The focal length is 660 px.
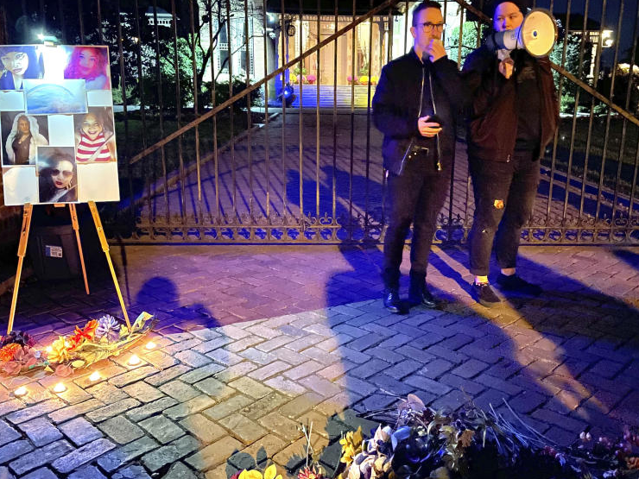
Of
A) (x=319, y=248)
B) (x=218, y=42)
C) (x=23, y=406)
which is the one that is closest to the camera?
(x=23, y=406)

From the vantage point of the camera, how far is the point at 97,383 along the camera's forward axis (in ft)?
12.1

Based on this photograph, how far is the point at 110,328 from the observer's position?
4109 mm

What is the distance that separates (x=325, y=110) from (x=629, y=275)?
1919cm

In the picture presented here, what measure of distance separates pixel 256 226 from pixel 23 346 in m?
2.93

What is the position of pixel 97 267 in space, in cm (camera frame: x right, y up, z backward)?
(-187, -24, -565)

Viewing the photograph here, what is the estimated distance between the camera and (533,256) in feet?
20.1

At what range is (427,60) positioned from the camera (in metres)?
4.40

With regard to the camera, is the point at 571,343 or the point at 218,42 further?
the point at 218,42

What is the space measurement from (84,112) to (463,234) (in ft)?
12.2

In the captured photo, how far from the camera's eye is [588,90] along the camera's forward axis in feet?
19.0

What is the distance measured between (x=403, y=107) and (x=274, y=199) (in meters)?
4.70

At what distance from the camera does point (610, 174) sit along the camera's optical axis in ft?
35.7

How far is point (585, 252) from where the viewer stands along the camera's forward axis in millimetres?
6244

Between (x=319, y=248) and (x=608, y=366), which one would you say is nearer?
(x=608, y=366)

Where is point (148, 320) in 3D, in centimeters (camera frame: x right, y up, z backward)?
(-116, -55, -455)

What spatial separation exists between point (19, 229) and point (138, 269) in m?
1.20

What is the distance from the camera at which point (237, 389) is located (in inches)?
141

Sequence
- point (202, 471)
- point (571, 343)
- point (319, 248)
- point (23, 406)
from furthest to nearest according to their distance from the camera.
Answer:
point (319, 248)
point (571, 343)
point (23, 406)
point (202, 471)

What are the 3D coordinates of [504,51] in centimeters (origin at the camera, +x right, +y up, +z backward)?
(124, 126, -440)

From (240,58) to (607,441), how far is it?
32999mm

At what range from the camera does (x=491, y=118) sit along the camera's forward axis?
4484 millimetres

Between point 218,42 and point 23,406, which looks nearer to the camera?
point 23,406
